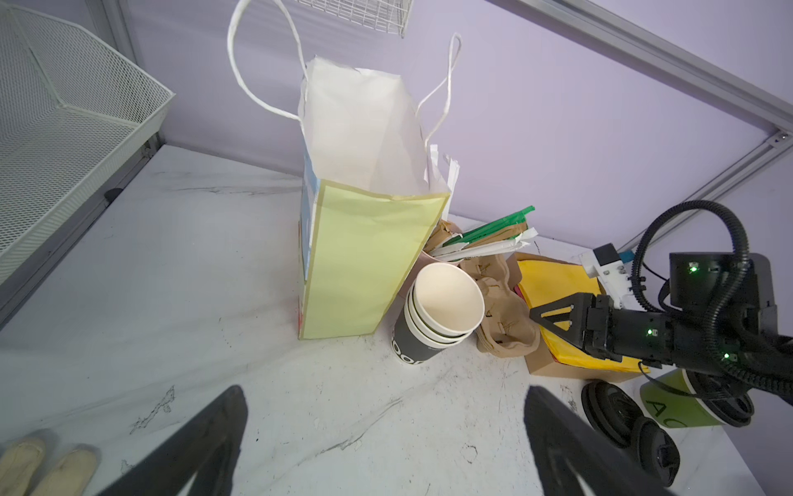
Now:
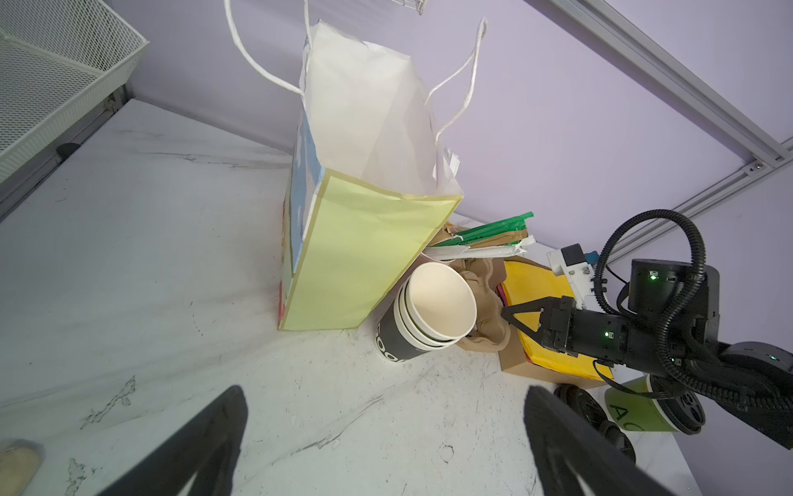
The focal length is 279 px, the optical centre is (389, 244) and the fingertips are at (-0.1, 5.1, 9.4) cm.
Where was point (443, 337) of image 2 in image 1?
[453, 333]
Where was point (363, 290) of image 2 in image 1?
[371, 293]
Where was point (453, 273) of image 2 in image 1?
[459, 272]
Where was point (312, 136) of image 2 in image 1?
[309, 154]
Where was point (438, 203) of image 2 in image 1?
[427, 201]
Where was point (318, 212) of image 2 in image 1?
[320, 220]
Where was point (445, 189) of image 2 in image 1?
[434, 189]
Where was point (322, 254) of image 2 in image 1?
[329, 259]
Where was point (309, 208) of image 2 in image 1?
[311, 218]
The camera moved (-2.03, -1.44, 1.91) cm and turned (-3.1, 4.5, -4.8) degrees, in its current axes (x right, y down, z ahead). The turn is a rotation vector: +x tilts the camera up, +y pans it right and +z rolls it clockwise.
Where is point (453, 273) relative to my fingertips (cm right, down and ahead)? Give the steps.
Match in image 1: (459, 272)
Lens distortion: small
Corrected for the turn = (459, 272) rotated by (3.1, -4.5, 4.8) degrees = (434, 261)
Parallax in x = 434 - 453 = -19 px
Pixels from centre = 434 - 389 = 45 px
Depth = (focal length * move right - pixels from centre * move ahead) / parallax = (279 * (-2.03) - 45 * 1.91) / (-19) = (-566.37 - 85.95) / (-19) = -652.32 / (-19) = 34.3 cm
Right of the camera ~ 7.9 cm
Down from the camera ~ 3.4 cm
Offset = (right, down, depth) - fingertips = (7.9, 3.4, 34.3) - (-0.1, 5.1, 9.4) = (8.0, -1.7, 24.9) cm
Between the fingers? no
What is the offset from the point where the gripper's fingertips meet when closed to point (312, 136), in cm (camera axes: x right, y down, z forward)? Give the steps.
Match in image 1: (309, 154)
Lens distortion: small
Corrected for the turn = (309, 154) rotated by (3.1, -4.5, 4.8) degrees = (292, 127)
Parallax in x = 292 - 312 = -20 px
Pixels from centre = 292 - 389 = -97 px
Depth = (focal length * move right - pixels from centre * move ahead) / parallax = (279 * (-2.03) - (-97) * 1.91) / (-20) = (-566.37 - (-185.27)) / (-20) = -381.1 / (-20) = 19.1 cm
Right of the camera ~ -5.2 cm
Down from the camera ~ -6.9 cm
Offset = (right, down, depth) - fingertips = (-5.2, -6.9, 19.1) - (-0.1, 5.1, 9.4) = (-5.1, -12.0, 9.7) cm
Between the fingers? no
